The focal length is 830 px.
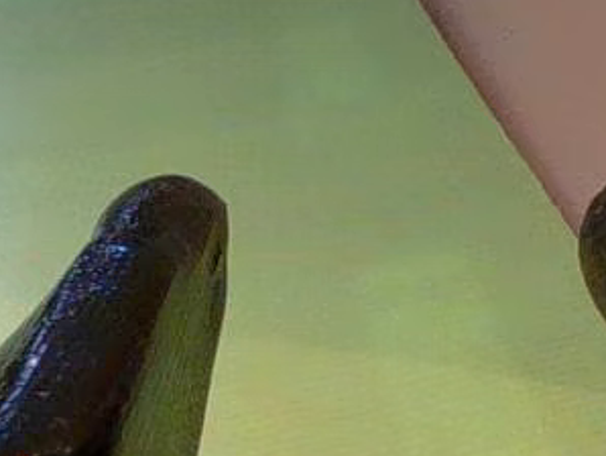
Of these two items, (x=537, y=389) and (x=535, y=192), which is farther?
(x=535, y=192)

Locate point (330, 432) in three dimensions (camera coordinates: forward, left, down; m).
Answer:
(0.215, -0.007, 0.051)

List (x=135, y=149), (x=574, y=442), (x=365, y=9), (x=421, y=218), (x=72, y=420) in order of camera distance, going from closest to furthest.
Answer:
(x=72, y=420) → (x=574, y=442) → (x=421, y=218) → (x=135, y=149) → (x=365, y=9)

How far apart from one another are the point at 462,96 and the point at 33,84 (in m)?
0.190

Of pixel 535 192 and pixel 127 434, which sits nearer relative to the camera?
pixel 127 434

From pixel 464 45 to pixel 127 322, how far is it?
1.027ft

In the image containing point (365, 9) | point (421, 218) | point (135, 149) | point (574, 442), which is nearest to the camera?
point (574, 442)

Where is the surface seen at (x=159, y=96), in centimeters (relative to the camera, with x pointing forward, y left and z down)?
(35.2, 6.0, -5.6)

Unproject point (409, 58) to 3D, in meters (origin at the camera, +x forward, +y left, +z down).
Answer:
(0.352, -0.046, -0.074)

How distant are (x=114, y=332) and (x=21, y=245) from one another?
233 millimetres

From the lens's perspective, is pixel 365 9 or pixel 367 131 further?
pixel 365 9

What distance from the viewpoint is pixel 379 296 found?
9.77 inches

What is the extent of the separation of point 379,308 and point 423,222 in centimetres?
4.1

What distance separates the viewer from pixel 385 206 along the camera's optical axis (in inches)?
11.05

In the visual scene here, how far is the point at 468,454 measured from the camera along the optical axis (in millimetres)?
204

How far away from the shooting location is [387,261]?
259 millimetres

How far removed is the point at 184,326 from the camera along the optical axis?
0.082 meters

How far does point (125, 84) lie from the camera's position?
14.34 inches

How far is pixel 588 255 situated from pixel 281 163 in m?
0.207

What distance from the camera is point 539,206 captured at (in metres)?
0.270

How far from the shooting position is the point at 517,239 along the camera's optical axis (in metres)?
0.260

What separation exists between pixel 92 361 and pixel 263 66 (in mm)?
305

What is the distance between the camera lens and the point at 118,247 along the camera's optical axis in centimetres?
8.2
